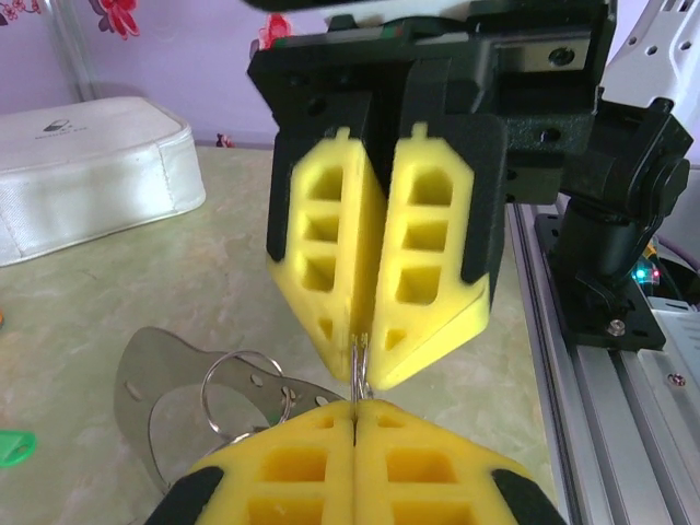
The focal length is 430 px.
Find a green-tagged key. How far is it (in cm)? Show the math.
Pixel: (18, 443)
Endpoints: (18, 431), (18, 463)
Apparent size = 463 - 431 = 32 px
True size ≈ 2.0 cm
Depth = focal length * true size / apparent size = 430 * 2.0 / 32 = 26.9 cm
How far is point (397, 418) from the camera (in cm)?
8.1
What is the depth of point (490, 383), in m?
0.29
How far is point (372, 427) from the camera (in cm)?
7.7
